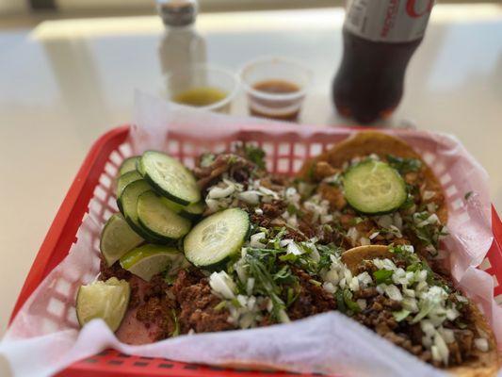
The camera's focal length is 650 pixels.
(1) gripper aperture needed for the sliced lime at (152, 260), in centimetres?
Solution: 2.1 centimetres
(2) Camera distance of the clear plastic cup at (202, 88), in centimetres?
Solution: 57.8 centimetres
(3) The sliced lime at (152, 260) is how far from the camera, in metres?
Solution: 0.404 metres
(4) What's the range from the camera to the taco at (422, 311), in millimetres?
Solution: 362 millimetres
